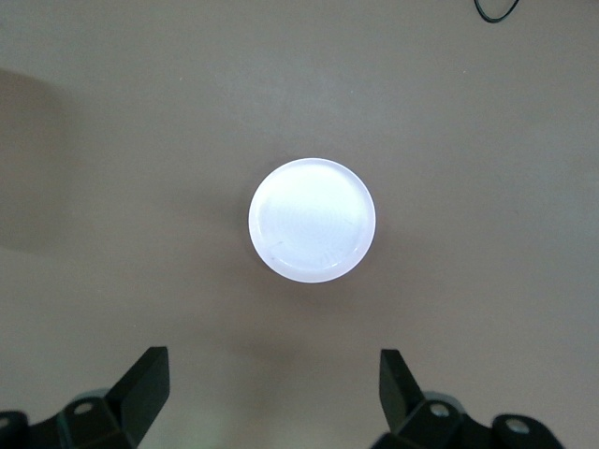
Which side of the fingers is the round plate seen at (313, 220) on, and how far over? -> right: 1.2 in
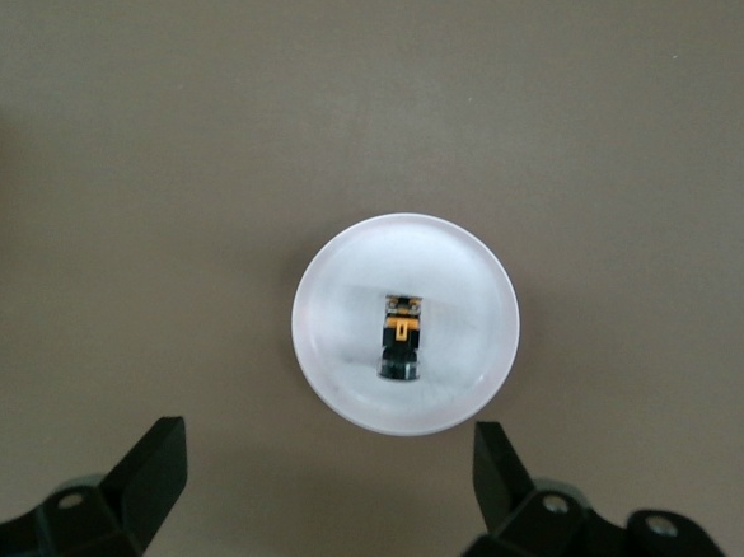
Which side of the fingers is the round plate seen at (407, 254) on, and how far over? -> right: 1.8 in
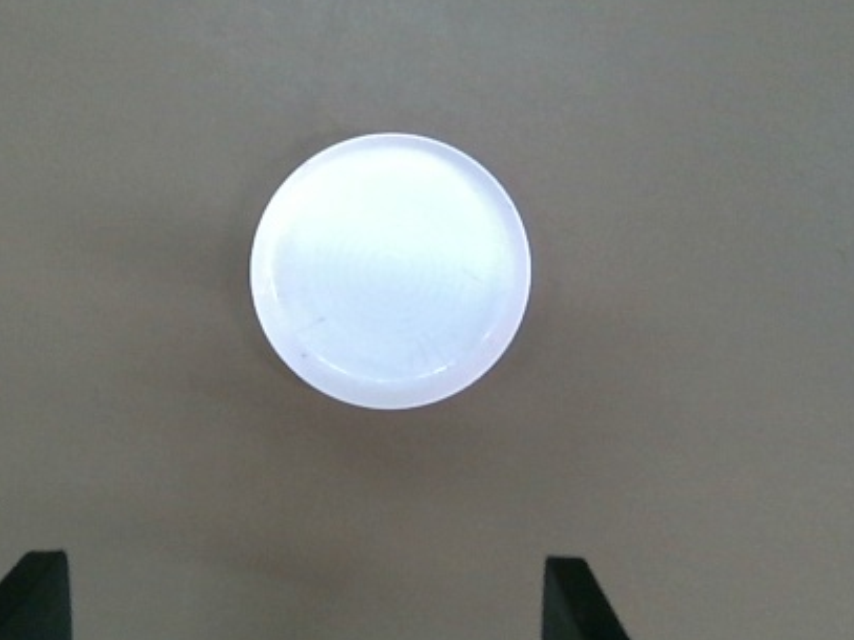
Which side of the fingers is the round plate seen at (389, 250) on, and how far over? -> right: 1.1 in
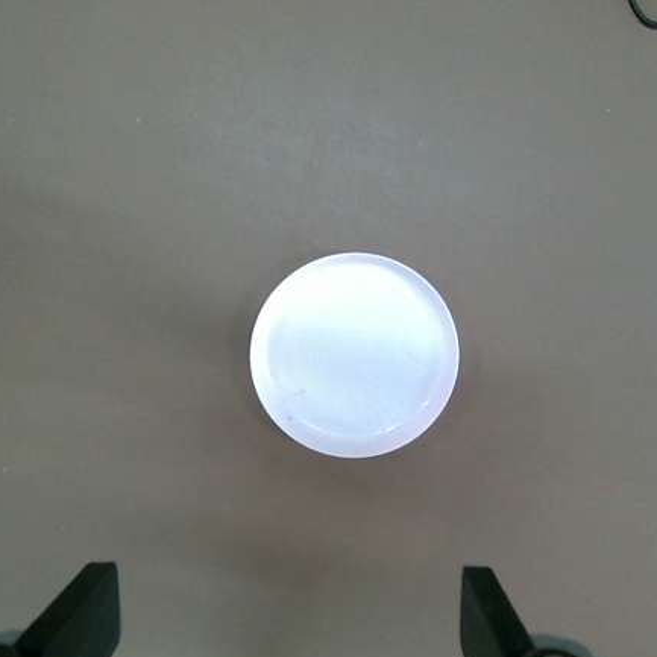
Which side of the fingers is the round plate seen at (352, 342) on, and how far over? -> right: 1.2 in
